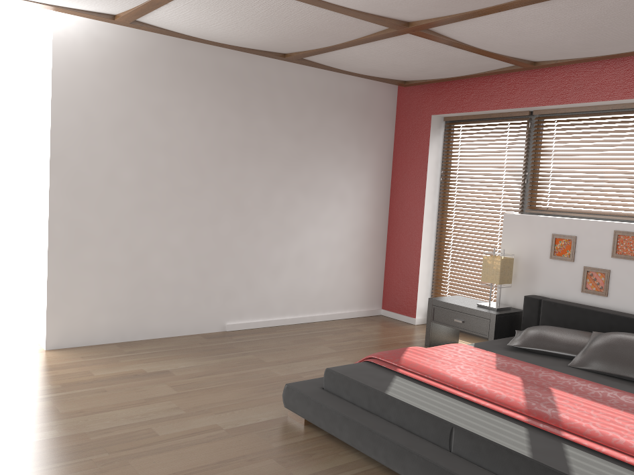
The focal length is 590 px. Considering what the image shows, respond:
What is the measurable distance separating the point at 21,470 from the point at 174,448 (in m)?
0.67

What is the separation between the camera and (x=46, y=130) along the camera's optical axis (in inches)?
170

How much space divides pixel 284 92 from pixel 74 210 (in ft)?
6.99

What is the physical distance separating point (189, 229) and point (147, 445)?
2.34 metres

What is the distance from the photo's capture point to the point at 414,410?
281 centimetres

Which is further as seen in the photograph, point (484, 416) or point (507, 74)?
point (507, 74)

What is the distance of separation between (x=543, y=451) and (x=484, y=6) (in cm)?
232

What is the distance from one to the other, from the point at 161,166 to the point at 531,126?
3189 mm

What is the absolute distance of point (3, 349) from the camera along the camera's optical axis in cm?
433

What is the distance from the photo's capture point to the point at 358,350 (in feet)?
16.1

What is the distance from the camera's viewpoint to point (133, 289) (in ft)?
15.5

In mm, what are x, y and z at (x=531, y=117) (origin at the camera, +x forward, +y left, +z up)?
(5233, -1881, 1055)

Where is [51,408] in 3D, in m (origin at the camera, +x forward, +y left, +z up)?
(3.29, 1.48, -0.95)

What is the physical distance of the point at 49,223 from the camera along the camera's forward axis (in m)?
4.30

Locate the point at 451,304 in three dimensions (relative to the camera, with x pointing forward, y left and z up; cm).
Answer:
(498, -113, -56)

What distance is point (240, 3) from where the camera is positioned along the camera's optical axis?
11.4ft

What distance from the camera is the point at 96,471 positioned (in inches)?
103

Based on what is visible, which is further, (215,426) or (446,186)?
(446,186)

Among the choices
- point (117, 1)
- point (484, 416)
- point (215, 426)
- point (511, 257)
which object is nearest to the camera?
point (484, 416)

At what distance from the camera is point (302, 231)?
5689 mm

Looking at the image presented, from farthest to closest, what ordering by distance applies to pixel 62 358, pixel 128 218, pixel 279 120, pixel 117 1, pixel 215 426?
pixel 279 120
pixel 128 218
pixel 62 358
pixel 117 1
pixel 215 426

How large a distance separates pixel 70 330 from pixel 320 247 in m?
2.41

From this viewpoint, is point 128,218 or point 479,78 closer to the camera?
point 128,218
